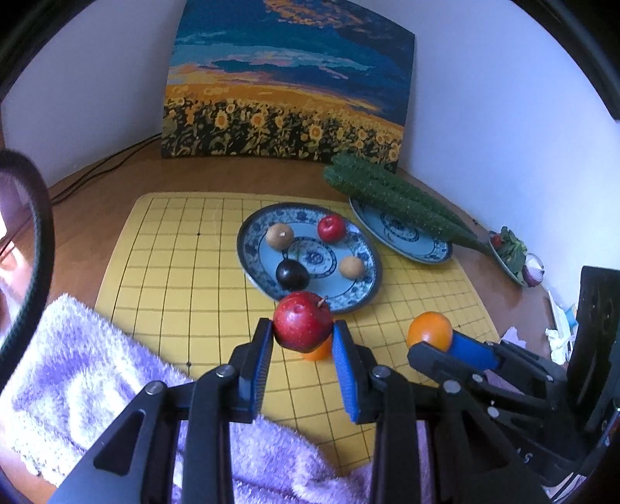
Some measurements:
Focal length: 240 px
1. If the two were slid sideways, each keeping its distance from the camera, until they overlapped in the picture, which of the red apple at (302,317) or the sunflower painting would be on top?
the red apple
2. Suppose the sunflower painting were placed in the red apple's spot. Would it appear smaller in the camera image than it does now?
no
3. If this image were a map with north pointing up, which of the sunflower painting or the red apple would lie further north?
the sunflower painting
